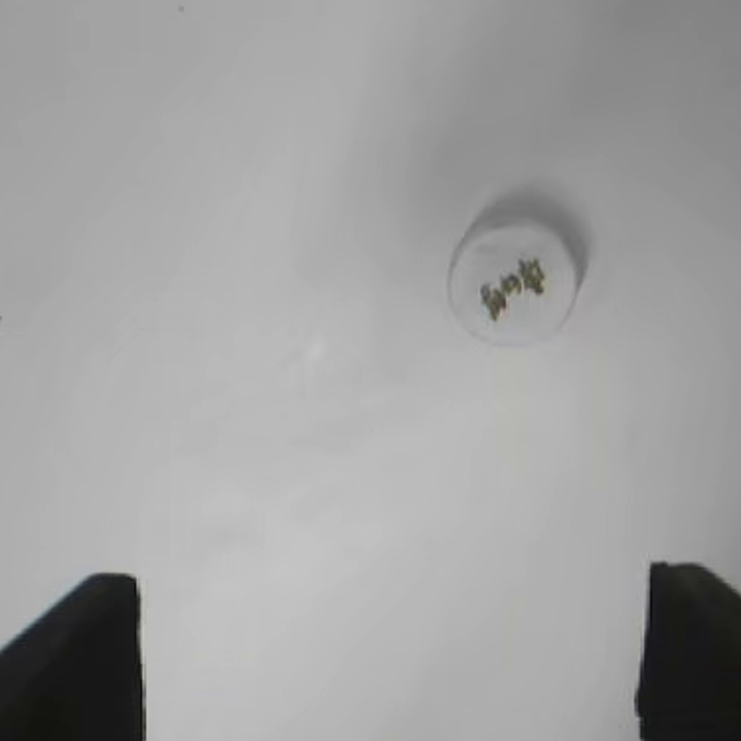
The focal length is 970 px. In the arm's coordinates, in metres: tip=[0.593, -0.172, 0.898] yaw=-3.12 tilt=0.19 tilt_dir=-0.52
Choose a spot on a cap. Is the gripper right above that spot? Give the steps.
Cap: at (514, 289)
Spot straight below the gripper: (466, 379)
Error right in the image ≈ 0.011 m
Error up in the image ≈ 0.025 m
Image right, in the arm's axes = (cos(yaw), sin(yaw)) = (cos(-3.12), sin(-3.12)) = (-1.000, -0.022)
Image up, in the arm's axes = (-sin(yaw), cos(yaw)) = (0.022, -1.000)
Move = error right × image right + error up × image up = 0.011 × (-1.000, -0.022) + 0.025 × (0.022, -1.000) = (-0.010, -0.025) m
Target = tip + move = (0.593, -0.172) + (-0.010, -0.025) = (0.583, -0.197) m
Distance to move = √((-0.010)² + (-0.025)²) = 0.027 m
Lined up (within 0.02 m)? 0.027 ≥ 0.02, so no
